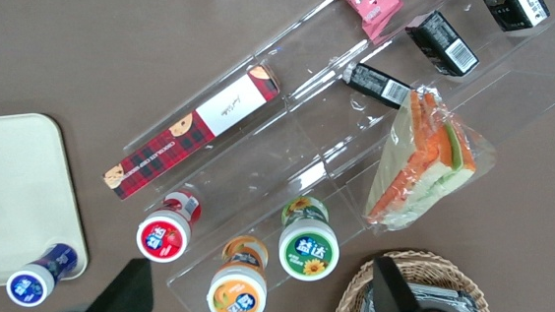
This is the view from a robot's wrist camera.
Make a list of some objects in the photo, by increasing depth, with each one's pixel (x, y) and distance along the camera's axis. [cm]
1. wrapped sandwich: [428, 155]; 31.3 cm
2. black box: [434, 35]; 39.3 cm
3. red plaid cookie box: [258, 87]; 43.6 cm

